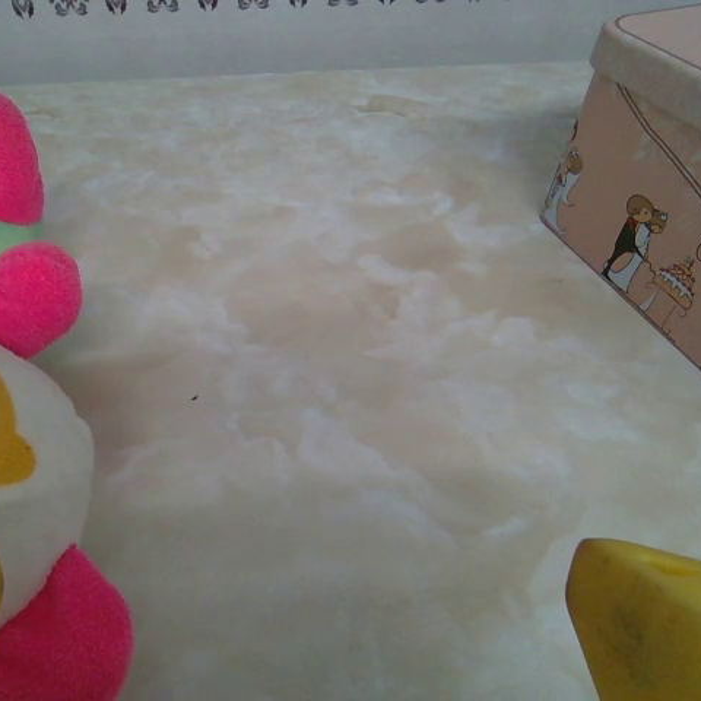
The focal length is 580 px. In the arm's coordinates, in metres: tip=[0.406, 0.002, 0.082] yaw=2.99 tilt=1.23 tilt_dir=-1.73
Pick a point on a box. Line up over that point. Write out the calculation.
Box: at (649, 200)
Spot straight below the gripper: (278, 685)
Offset right in the picture ≈ 0.137 m
Offset up in the picture ≈ 0.148 m
Picture right, in the arm's axes = (cos(yaw), sin(yaw)) = (cos(2.99), sin(2.99)) = (-0.989, 0.151)
Picture up, in the arm's axes = (-sin(yaw), cos(yaw)) = (-0.151, -0.989)
Move = offset right * picture right + offset up * picture up = 0.137 * (-0.989, 0.151) + 0.148 * (-0.151, -0.989) = (-0.158, -0.126) m
Goal = tip + move = (0.406, 0.002) + (-0.158, -0.126) = (0.248, -0.124) m
Length of the move = sqrt((-0.158)^2 + (-0.126)^2) = 0.202 m
Lined up before the move (within 0.02 m)? 0.202 >= 0.02, so no
